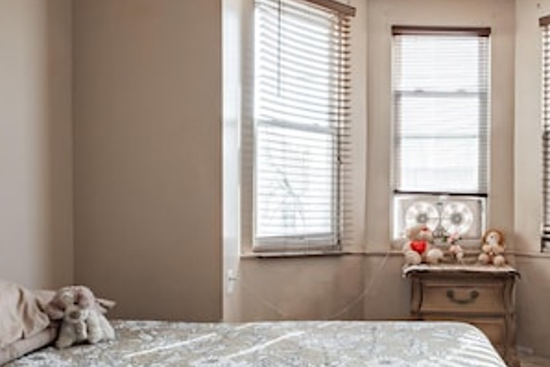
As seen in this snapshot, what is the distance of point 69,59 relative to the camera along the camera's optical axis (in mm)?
3268

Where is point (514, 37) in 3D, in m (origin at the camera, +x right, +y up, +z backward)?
(1.75, 1.07, -3.87)

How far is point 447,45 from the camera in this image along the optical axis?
396cm

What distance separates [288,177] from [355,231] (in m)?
0.64

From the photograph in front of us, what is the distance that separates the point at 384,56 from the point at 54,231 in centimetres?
239

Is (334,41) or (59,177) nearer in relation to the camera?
(59,177)

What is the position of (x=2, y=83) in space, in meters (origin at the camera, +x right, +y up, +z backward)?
(-1.16, 0.43, -2.79)

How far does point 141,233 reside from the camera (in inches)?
126

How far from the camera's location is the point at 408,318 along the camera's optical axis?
378cm

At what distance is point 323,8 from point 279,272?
1794mm

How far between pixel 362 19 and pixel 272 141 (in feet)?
3.89

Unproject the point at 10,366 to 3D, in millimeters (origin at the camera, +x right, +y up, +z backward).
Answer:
(-768, -552, -1853)

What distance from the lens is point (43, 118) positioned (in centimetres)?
306

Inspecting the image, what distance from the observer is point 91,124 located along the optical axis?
326cm

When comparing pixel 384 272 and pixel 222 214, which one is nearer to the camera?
pixel 222 214

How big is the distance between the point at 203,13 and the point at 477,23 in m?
2.00

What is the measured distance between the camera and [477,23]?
155 inches

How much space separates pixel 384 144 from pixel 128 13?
1820 millimetres

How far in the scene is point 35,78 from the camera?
3008mm

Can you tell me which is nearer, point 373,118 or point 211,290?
point 211,290

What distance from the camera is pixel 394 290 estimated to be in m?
3.88
